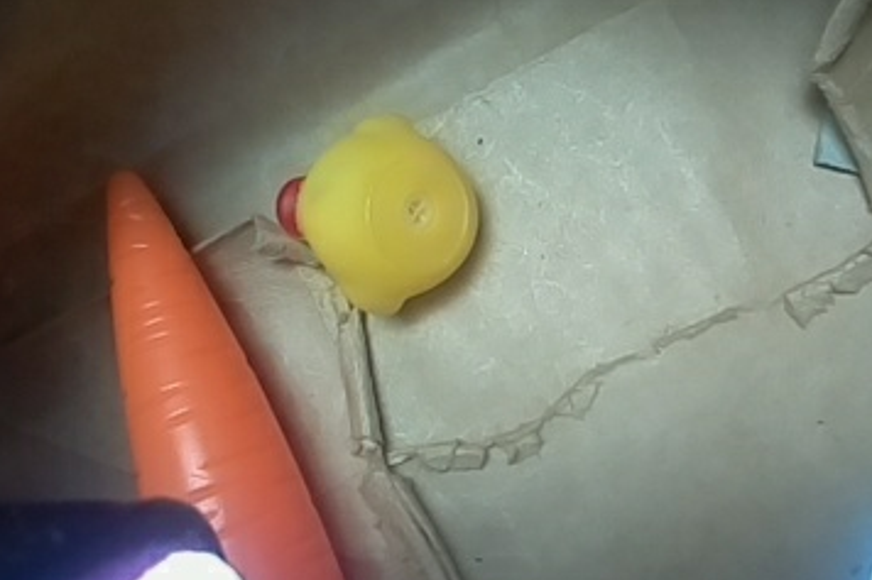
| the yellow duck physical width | 3.0 centimetres |
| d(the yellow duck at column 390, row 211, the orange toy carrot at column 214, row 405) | 4.5 centimetres |
